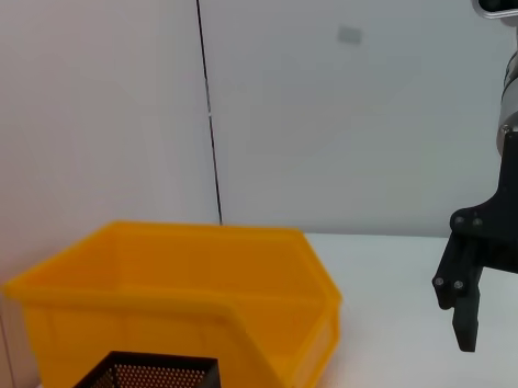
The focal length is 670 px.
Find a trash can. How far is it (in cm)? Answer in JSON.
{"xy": [166, 306], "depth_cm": 46.0}
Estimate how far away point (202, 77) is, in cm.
89.1
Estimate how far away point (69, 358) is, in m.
0.504
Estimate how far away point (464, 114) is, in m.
0.847
